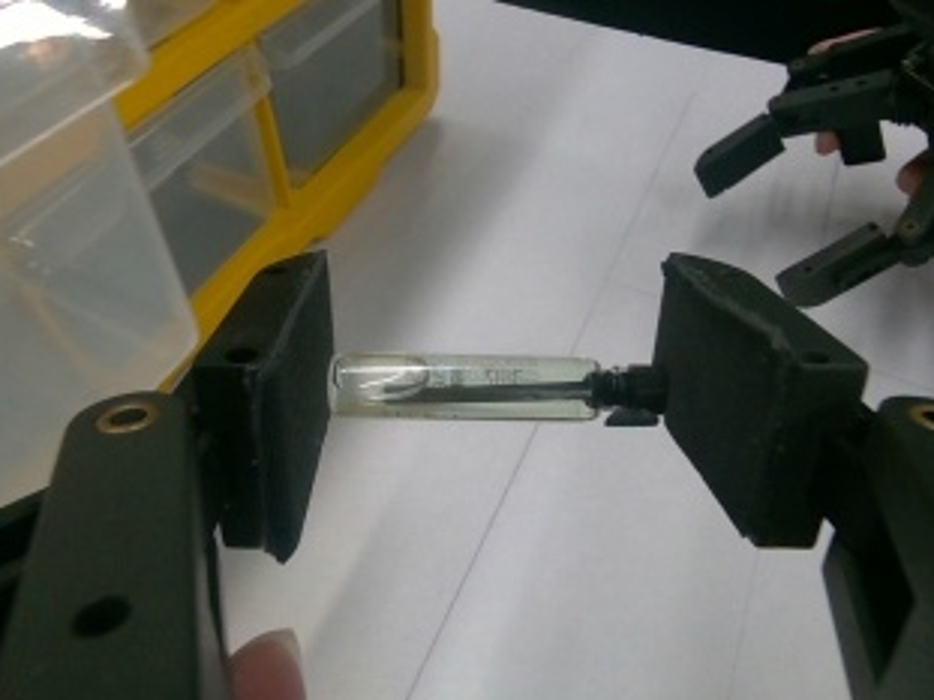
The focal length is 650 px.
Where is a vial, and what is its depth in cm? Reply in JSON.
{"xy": [385, 383], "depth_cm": 9.5}
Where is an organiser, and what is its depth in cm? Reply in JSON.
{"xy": [331, 46], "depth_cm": 30.1}
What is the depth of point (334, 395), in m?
0.095
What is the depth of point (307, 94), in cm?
29.7
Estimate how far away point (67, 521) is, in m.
0.061
